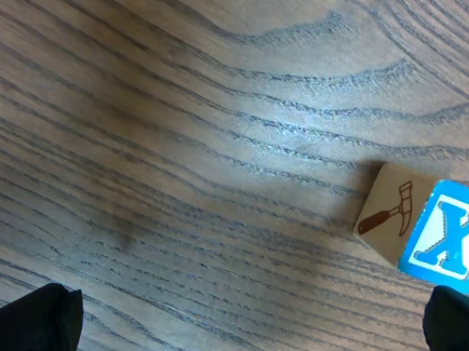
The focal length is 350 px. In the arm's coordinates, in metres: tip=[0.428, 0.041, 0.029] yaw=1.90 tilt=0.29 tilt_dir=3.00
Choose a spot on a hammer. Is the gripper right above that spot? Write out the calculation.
Hammer: pixel (398, 210)
Spot straight below the gripper: (224, 252)
Offset right in the image ≈ 0.055 m
Offset up in the image ≈ 0.020 m
Image right, in the arm's axes = (cos(yaw), sin(yaw)) = (cos(1.90), sin(1.90)) = (-0.323, 0.946)
Image up, in the arm's axes = (-sin(yaw), cos(yaw)) = (-0.946, -0.323)
Move = offset right * image right + offset up * image up = 0.055 * (-0.323, 0.946) + 0.020 * (-0.946, -0.323) = (-0.037, 0.046) m
Target = tip + move = (0.428, 0.041) + (-0.037, 0.046) = (0.391, 0.087) m
Distance to move = sqrt((-0.037)^2 + 0.046^2) = 0.059 m
Lined up (within 0.02 m)? 0.059 >= 0.02, so no
